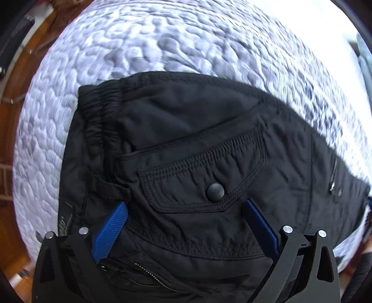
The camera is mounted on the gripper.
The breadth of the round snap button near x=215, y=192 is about 1.5 centimeters.
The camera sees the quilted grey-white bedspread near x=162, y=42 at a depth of 13.9 centimeters.
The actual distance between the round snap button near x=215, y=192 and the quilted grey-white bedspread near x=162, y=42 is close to 19.1 centimeters.
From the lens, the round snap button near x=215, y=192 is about 11.6 centimeters away.
